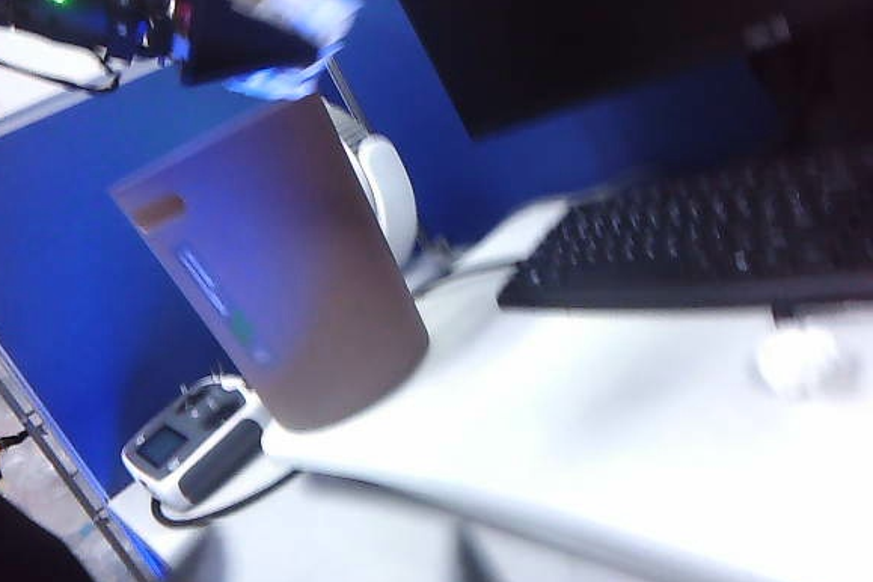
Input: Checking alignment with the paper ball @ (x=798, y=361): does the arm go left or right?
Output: For the paper ball @ (x=798, y=361), it's right.
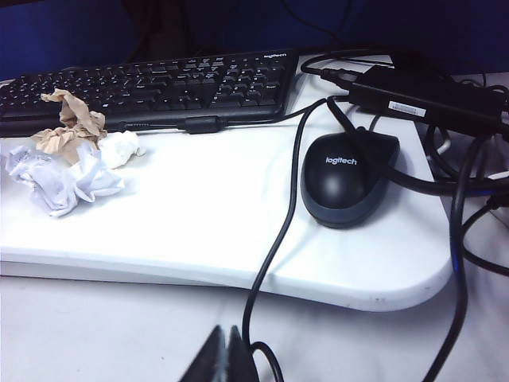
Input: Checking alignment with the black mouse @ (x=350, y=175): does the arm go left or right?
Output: For the black mouse @ (x=350, y=175), it's right.
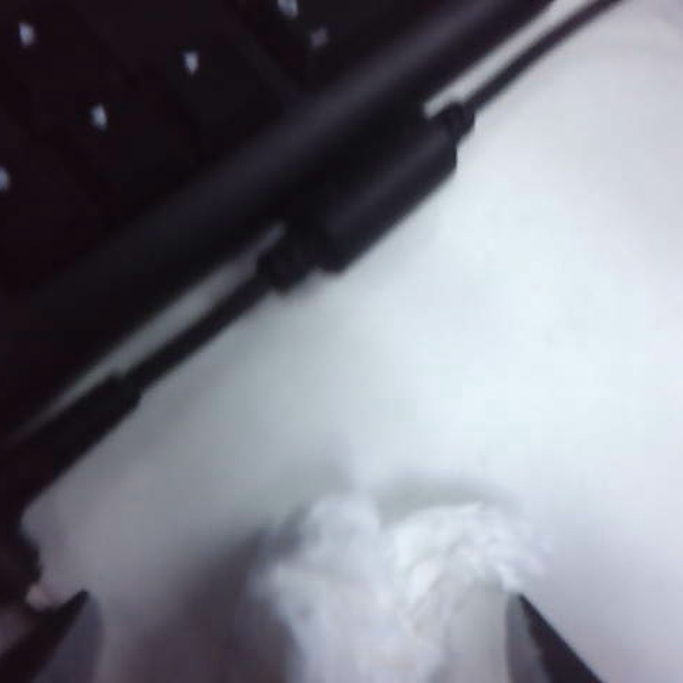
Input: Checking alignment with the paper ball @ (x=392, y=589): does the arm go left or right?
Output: For the paper ball @ (x=392, y=589), it's right.
